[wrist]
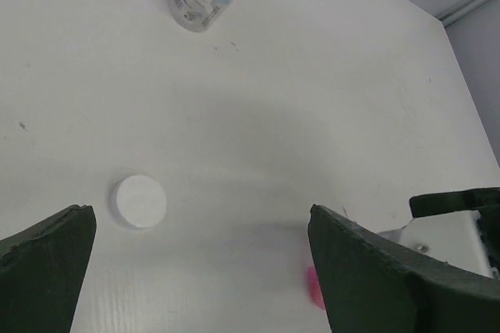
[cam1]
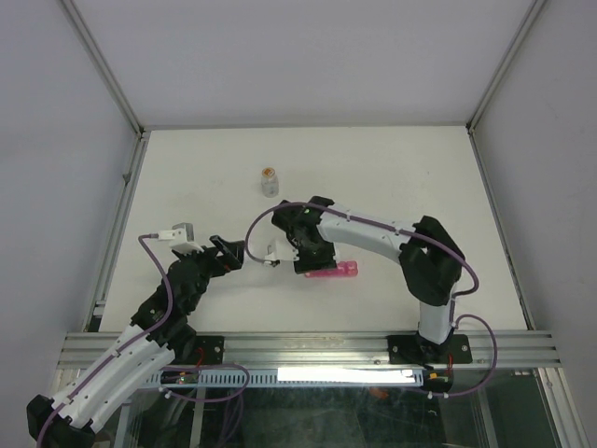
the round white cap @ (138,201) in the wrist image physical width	4 centimeters.
